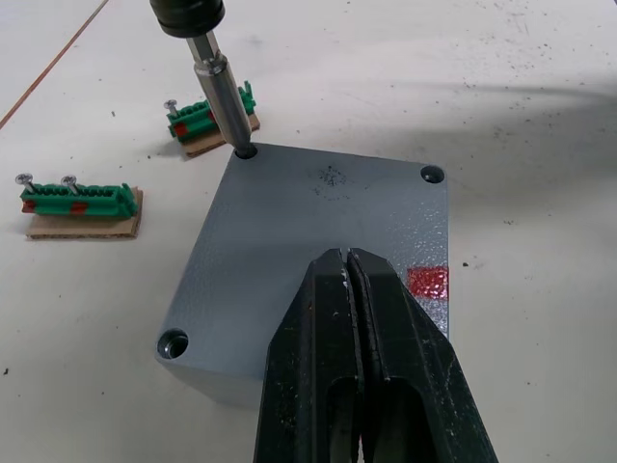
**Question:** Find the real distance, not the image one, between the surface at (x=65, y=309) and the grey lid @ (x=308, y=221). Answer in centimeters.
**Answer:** 12.3 cm

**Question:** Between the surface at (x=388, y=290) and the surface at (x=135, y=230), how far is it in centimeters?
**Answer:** 14.3 cm

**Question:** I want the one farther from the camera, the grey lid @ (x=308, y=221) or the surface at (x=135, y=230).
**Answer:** the surface at (x=135, y=230)

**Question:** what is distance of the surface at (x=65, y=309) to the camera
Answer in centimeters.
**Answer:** 16.2 cm

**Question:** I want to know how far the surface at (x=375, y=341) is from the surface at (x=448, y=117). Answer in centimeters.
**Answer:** 19.0 cm

